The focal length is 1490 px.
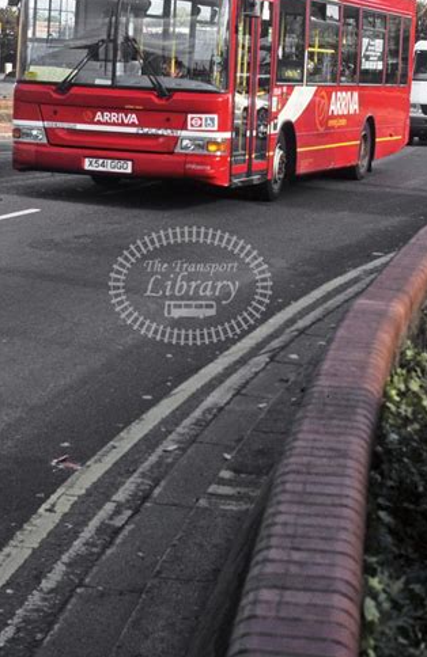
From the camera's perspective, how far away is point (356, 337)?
5778mm

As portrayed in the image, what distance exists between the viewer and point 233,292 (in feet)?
39.2

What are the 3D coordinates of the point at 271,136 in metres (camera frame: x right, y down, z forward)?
(0.71, -2.37, 18.34)

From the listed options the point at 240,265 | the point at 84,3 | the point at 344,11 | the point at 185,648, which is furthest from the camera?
the point at 344,11

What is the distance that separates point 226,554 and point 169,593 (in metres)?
0.45

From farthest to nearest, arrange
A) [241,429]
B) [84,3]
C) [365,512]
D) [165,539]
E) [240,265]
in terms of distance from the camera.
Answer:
[84,3], [240,265], [241,429], [165,539], [365,512]

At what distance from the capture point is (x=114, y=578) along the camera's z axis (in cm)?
543

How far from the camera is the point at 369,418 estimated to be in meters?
4.68

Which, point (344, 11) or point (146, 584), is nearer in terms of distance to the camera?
point (146, 584)

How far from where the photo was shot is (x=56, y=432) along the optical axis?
7436mm

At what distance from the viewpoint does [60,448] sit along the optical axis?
23.5 ft

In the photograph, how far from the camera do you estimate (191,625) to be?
4.98 metres

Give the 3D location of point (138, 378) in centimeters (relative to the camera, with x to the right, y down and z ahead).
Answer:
(-44, 29, 879)

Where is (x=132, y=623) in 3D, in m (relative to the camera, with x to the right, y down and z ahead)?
(-0.27, 0.98, 4.99)

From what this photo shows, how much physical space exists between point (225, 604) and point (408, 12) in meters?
21.7

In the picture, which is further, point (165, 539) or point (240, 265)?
point (240, 265)

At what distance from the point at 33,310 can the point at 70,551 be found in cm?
499

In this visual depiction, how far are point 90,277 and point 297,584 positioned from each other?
9.00 m

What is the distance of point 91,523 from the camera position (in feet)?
19.9

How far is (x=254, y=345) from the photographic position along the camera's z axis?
9880mm

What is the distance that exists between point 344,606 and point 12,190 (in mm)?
15879

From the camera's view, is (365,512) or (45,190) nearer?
(365,512)

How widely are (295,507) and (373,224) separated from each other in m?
13.8
